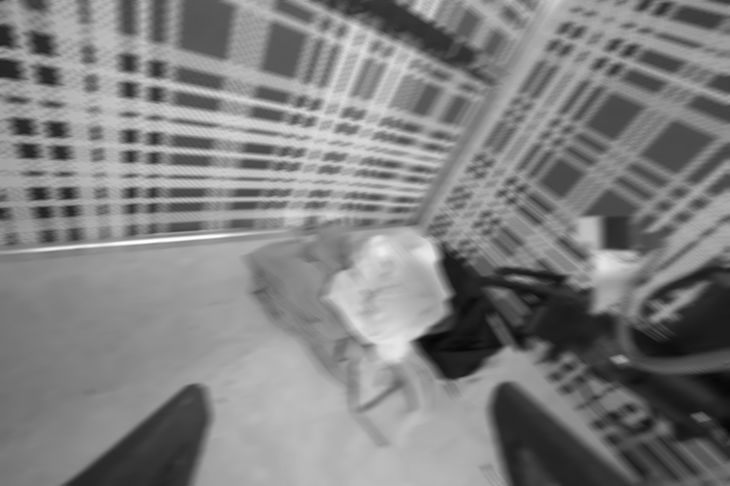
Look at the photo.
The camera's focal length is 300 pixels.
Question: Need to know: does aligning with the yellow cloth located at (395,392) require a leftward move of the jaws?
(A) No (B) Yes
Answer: A

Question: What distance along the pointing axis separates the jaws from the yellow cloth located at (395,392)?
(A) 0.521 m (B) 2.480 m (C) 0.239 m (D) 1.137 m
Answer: C

